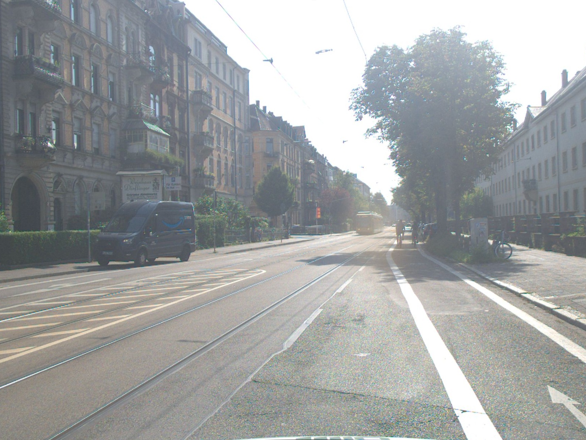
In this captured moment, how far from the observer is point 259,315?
10.0 m

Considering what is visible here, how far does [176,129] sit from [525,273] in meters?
40.6

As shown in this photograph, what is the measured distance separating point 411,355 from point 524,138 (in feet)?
198

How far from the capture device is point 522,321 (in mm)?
9016

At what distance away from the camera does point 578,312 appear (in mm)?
9515

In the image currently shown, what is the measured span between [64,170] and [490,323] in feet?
102

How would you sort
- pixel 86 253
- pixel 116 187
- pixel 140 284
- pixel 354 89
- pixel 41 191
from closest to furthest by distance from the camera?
pixel 140 284 < pixel 86 253 < pixel 41 191 < pixel 354 89 < pixel 116 187

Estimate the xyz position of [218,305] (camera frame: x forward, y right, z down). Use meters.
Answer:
(11.40, -1.44, 1.56)

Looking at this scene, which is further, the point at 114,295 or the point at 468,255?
the point at 468,255

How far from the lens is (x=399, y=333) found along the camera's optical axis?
26.4 ft

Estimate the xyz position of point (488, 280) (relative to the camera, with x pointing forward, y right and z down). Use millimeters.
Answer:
(15384, 5118, 1521)

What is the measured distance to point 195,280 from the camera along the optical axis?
17038 millimetres

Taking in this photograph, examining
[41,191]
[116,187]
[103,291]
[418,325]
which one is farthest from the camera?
[116,187]

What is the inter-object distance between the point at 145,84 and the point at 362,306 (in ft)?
125

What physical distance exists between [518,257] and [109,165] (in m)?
28.4

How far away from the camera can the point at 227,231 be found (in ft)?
162

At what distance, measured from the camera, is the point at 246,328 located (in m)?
8.83

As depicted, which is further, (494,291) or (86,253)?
(86,253)

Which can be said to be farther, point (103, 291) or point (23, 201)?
point (23, 201)

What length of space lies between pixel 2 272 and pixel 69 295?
337 inches

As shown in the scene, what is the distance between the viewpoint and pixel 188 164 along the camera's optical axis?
54.5m

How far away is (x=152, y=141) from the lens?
45.6 metres

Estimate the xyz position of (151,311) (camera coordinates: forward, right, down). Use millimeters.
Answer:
(10744, -2544, 1569)
